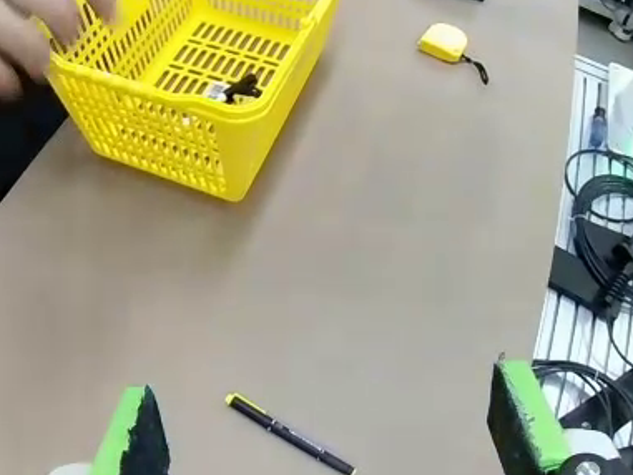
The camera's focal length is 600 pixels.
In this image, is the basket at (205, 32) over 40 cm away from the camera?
Yes.
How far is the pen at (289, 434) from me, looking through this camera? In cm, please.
Roughly 51.8 cm.
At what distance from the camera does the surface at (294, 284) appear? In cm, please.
Roughly 60.2 cm.
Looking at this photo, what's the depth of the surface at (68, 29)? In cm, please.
Roughly 30.6 cm.
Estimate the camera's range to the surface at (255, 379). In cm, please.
Roughly 54.8 cm.
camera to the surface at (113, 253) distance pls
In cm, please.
Roughly 60.0 cm.
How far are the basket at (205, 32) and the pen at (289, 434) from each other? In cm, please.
Roughly 53.4 cm.
